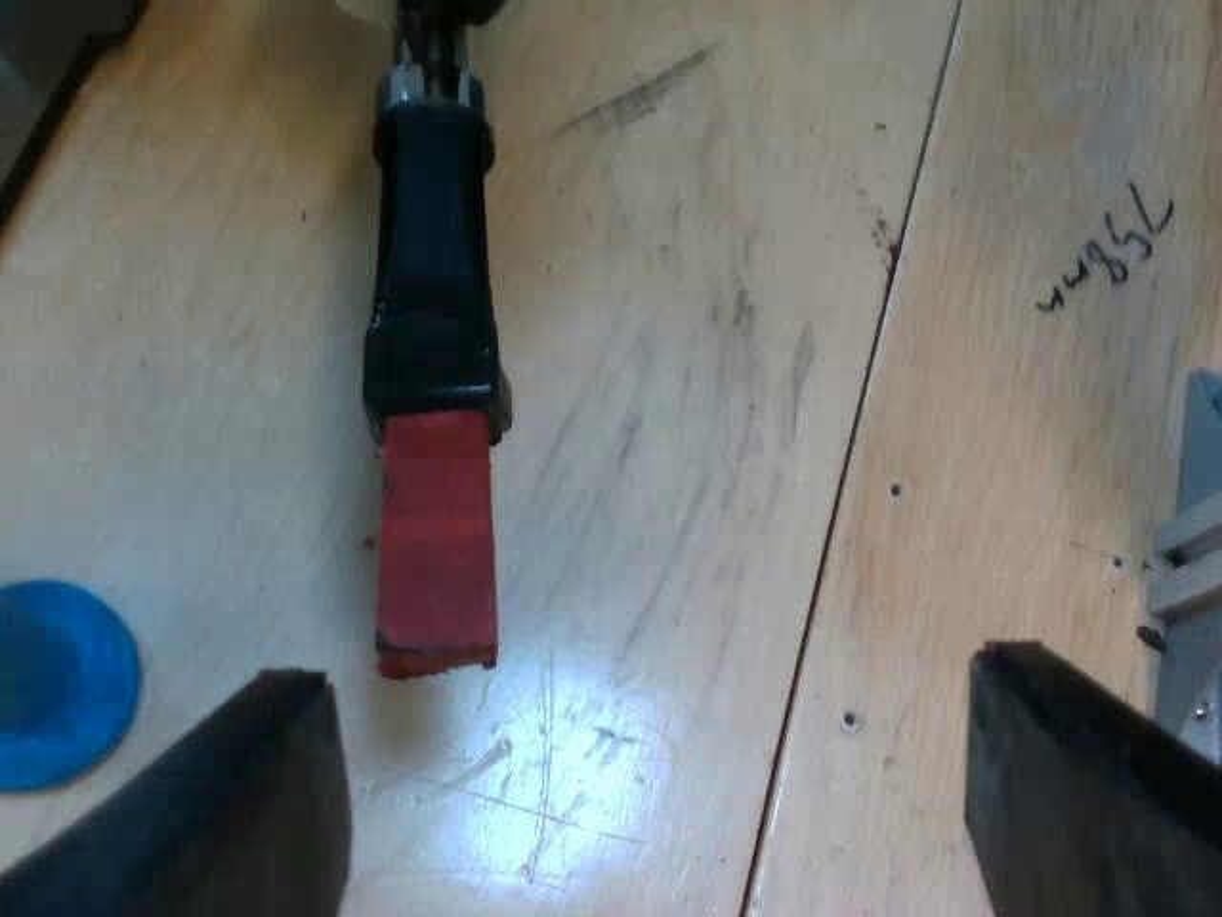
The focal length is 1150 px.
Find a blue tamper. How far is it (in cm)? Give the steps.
Position in the image: (58, 684)
Edges: (70, 583), (70, 782)
Span in the image = 782 - 583 = 199 px
True span: about 4.8 cm
Distance = focal length * true span / span in the image = 1150 * 4.8 / 199 = 27.7 cm
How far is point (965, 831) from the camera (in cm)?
31.3
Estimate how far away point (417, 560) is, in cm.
21.8
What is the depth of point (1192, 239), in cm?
39.1
